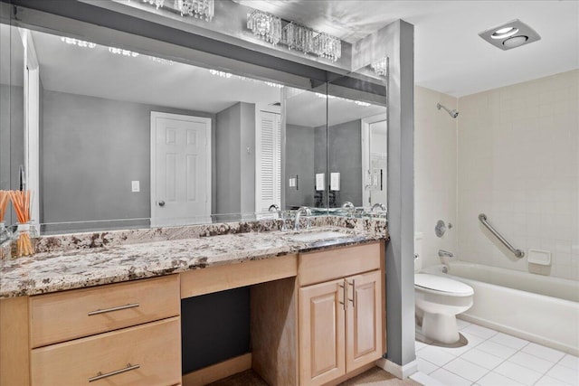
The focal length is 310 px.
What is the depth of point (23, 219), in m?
1.336
